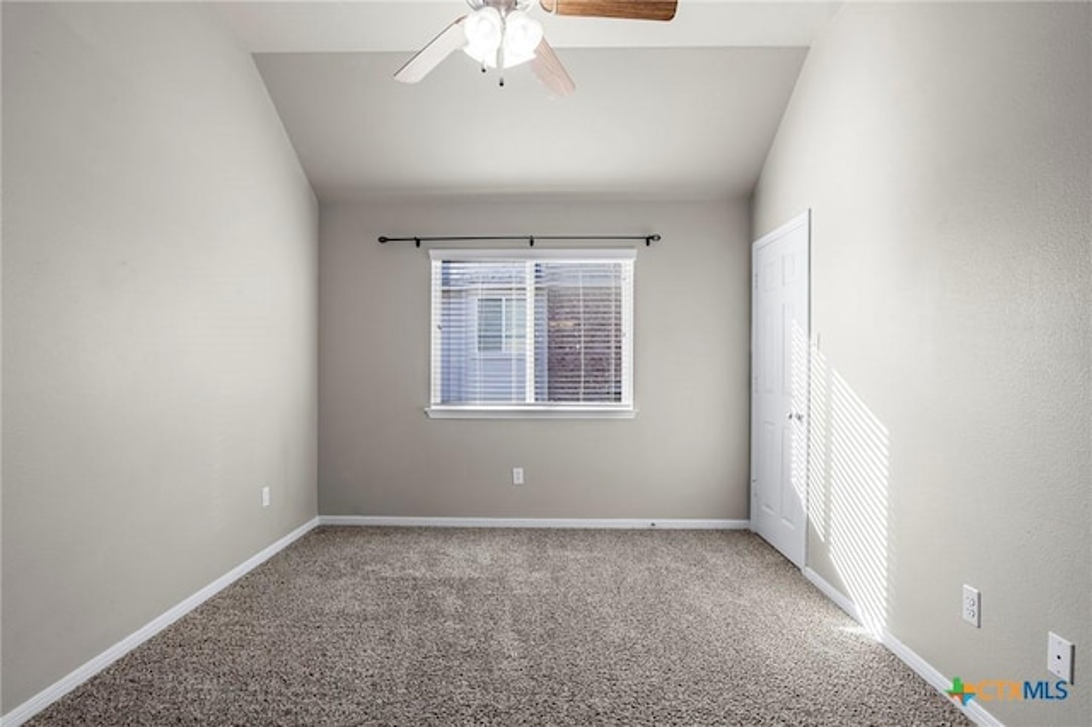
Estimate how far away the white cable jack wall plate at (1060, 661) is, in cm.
171.9
